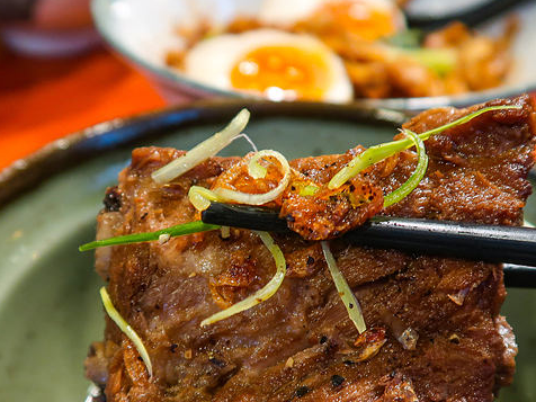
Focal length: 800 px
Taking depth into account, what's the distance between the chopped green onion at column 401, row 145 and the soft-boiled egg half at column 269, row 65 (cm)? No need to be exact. Roughly 12 cm.
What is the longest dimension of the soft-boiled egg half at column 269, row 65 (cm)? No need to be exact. 5 cm, roughly.
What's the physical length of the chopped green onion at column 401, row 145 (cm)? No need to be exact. I'd put the chopped green onion at column 401, row 145 at 3 cm.
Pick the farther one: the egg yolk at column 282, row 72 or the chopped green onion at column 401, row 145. The egg yolk.
